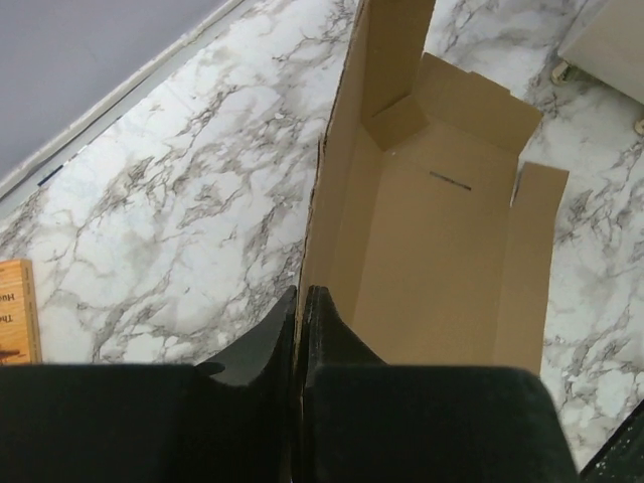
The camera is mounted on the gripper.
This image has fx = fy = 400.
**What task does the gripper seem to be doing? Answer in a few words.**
Folding or handling a cardboard box

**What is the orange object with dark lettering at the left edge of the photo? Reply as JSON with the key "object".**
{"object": "book"}

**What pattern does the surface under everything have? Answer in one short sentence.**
It has a white marble pattern with grey veins.

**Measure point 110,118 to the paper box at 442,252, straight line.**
about 45.9 cm

